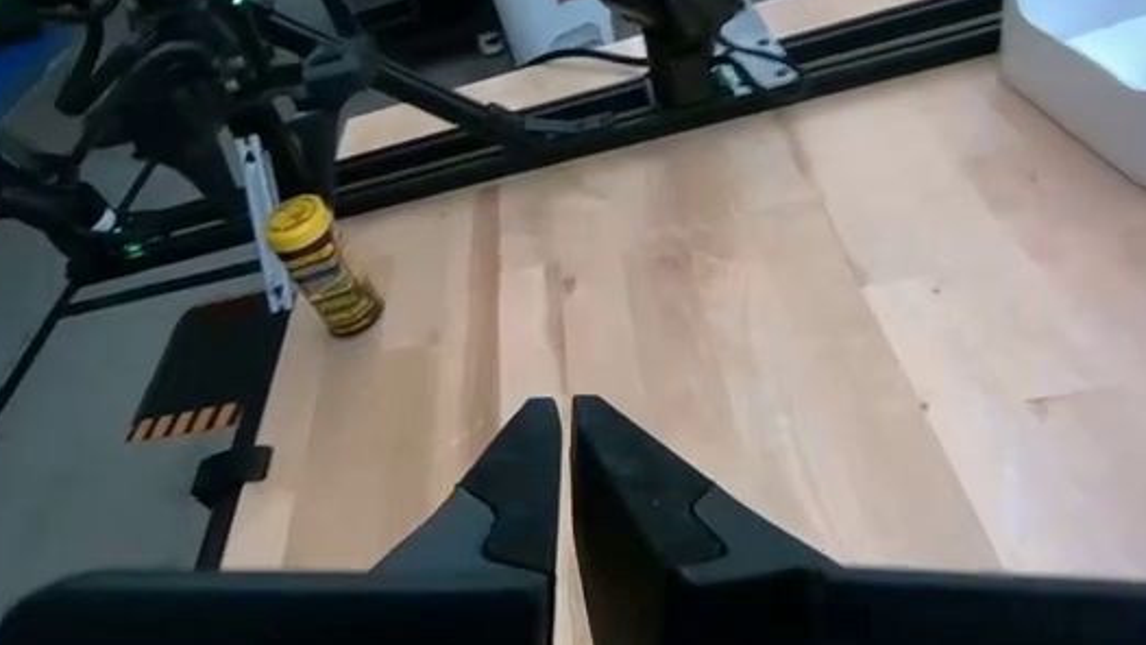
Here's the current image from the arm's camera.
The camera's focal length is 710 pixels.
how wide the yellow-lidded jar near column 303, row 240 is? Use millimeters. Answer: 40 mm
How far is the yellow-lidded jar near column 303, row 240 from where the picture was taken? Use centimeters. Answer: 48.0 cm
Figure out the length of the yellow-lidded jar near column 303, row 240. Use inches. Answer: 4.5 in
